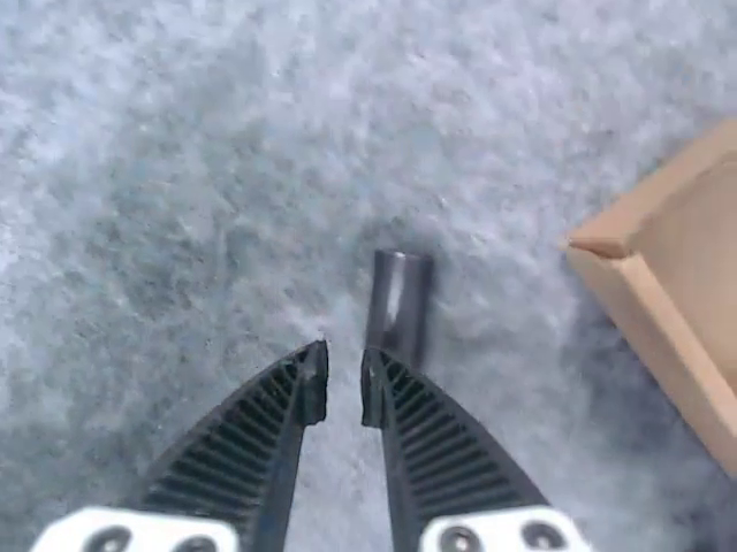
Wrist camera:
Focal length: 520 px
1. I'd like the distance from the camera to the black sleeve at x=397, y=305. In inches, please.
Around 6.4 in.
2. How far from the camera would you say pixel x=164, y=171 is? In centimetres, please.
That's 16.4 cm.
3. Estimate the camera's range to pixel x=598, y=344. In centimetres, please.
I'd estimate 17.0 cm.
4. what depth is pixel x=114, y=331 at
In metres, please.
It's roughly 0.167 m from the lens.
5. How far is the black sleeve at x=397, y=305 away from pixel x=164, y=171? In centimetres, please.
It comes to 8.5 cm.
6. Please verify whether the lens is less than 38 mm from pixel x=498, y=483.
no
